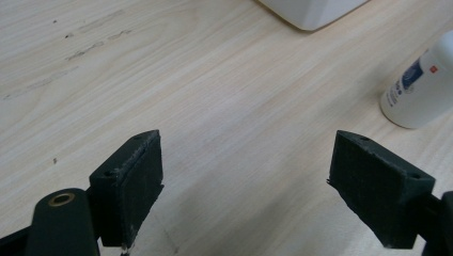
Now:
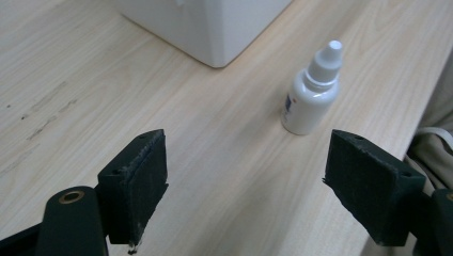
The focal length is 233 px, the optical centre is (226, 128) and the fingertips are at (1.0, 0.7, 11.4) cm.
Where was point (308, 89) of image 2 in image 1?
out of view
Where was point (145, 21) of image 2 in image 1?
out of view
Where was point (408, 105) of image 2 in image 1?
out of view
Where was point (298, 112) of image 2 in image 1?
[427, 90]
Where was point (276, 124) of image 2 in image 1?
[372, 108]
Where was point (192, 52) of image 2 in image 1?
[278, 8]
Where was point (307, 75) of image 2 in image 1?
out of view
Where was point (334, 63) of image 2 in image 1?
out of view
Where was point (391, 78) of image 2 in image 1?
out of view
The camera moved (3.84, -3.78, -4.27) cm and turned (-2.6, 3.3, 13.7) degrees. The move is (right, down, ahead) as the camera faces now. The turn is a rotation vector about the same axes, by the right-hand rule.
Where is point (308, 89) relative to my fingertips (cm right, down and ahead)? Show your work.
In image 1: out of view, so can't triangulate
Estimated depth ~ 14.8 cm
Right of the camera = (x - centre x) * depth / focal length = (308 - 226) * 14.8 / 233 = 5.2 cm
Down from the camera = (y - centre y) * depth / focal length = (89 - 128) * 14.8 / 233 = -2.5 cm
From the fingertips = (right, down, depth) - fingertips = (5.2, -2.5, 14.8) - (1.0, 0.7, 11.4) = (4.2, -3.2, 3.4) cm
Is that point where the fingertips would close? no
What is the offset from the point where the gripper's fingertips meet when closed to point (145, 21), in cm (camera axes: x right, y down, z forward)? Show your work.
In image 1: out of view, so can't triangulate
Estimated depth ~ 23.2 cm
Right of the camera = (x - centre x) * depth / focal length = (145 - 226) * 23.2 / 233 = -8.1 cm
Down from the camera = (y - centre y) * depth / focal length = (21 - 128) * 23.2 / 233 = -10.7 cm
From the fingertips = (right, down, depth) - fingertips = (-8.1, -10.7, 23.2) - (1.0, 0.7, 11.4) = (-9.1, -11.4, 11.8) cm
Is that point where the fingertips would close? no
